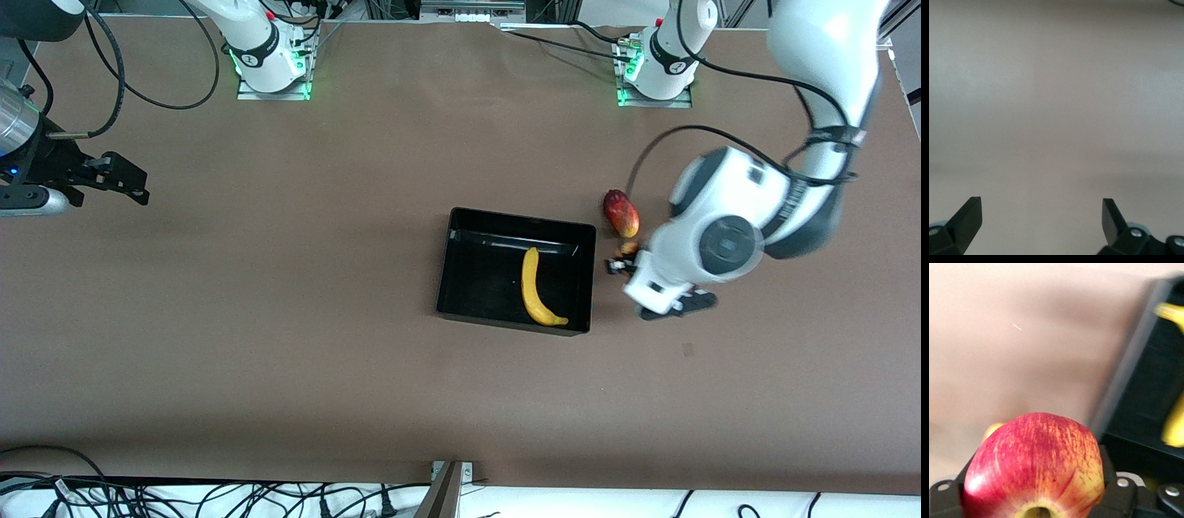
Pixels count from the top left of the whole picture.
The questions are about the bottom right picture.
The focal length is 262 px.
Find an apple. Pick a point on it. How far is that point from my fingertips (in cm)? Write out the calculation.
Where the fingertips would meet: at (1042, 458), depth ≈ 16.4 cm
Apple: at (1034, 464), depth ≈ 10.4 cm
Ahead = object depth − fingertip depth = 10.4 − 16.4 = -6.0 cm
Right of the fingertips ≈ 0.0 cm
Down from the fingertips ≈ -2.0 cm
Total distance = √(ahead² + right² + down²) = √((-6.0)² + 0.0² + (-2.0)²) = 6.3 cm
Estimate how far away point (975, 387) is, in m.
0.374
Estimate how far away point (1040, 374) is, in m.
0.357
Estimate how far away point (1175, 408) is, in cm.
35.5
